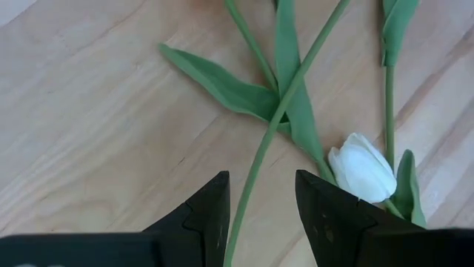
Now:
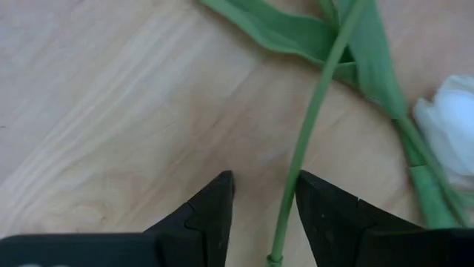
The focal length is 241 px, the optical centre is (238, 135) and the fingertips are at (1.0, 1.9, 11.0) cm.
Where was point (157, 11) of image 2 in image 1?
[139, 68]
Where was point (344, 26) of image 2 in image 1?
[284, 98]
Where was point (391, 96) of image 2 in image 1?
[313, 146]
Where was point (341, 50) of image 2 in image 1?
[281, 115]
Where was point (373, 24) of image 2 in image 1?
[304, 98]
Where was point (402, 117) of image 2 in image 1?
[320, 160]
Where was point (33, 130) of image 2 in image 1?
[16, 162]
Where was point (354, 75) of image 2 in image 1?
[289, 130]
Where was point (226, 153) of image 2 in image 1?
[190, 183]
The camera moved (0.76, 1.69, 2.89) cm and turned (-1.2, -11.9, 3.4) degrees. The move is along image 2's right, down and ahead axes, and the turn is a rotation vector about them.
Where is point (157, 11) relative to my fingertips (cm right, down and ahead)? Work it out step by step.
Same point in image 1: (139, 68)
Lens distortion: small
Without the rotation = (139, 68) rotated by (1.2, 11.9, -3.4) degrees = (190, 71)
Parallax in y = 71 − 11 = 60 px
Pixels from centre = 71 − 135 = -64 px
Depth = (focal length × move down − pixels from centre × move ahead) ÷ parallax = (241 × 1.69 − (-64) × 2.89) ÷ 60 = (407.29 − (-184.96)) ÷ 60 = 592.25 ÷ 60 = 9.9 cm
Right of the camera = (x − centre x) × depth ÷ focal length = (157 − 238) × 9.9 ÷ 241 = -3.3 cm
Down from the camera = (y − centre y) × depth ÷ focal length = (11 − 135) × 9.9 ÷ 241 = -5.1 cm
Offset = (right, down, depth) − fingertips = (-3.3, -5.1, 9.9) − (1.0, 1.9, 11.0) = (-4.3, -7.0, -1.1) cm
If I closed now, would that point be between the fingertips? no
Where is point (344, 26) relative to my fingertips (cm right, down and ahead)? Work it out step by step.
Same point in image 1: (284, 98)
Lens distortion: small
Without the rotation = (284, 98) rotated by (1.2, 11.9, -3.4) degrees = (336, 86)
Parallax in y = 86 − 26 = 60 px
Pixels from centre = 86 − 135 = -49 px
Depth = (focal length × move down − pixels from centre × move ahead) ÷ parallax = (241 × 1.69 − (-49) × 2.89) ÷ 60 = (407.29 − (-141.61)) ÷ 60 = 548.9 ÷ 60 = 9.1 cm
Right of the camera = (x − centre x) × depth ÷ focal length = (344 − 238) × 9.1 ÷ 241 = 4.0 cm
Down from the camera = (y − centre y) × depth ÷ focal length = (26 − 135) × 9.1 ÷ 241 = -4.1 cm
Offset = (right, down, depth) − fingertips = (4.0, -4.1, 9.1) − (1.0, 1.9, 11.0) = (3.0, -6.0, -1.9) cm
If I closed now, would that point be between the fingertips? no
